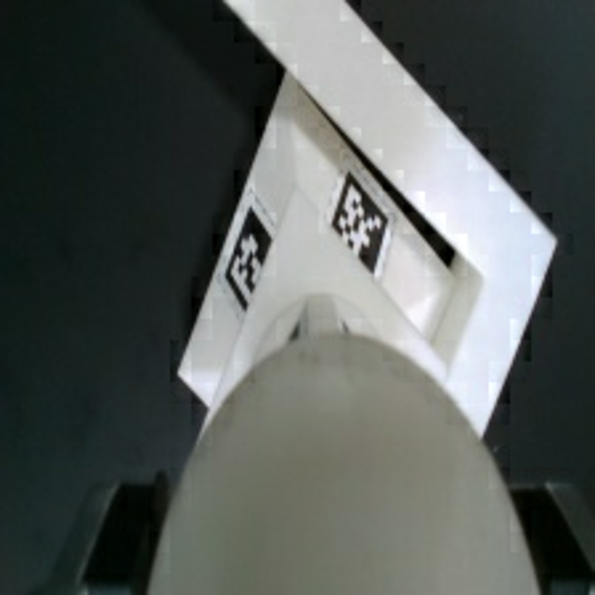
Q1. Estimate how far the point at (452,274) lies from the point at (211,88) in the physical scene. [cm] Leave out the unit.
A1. 11.2

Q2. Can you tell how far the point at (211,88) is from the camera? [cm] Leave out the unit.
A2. 17.7

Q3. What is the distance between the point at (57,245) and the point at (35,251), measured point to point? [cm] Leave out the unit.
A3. 1.0

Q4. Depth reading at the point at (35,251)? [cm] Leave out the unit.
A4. 18.5

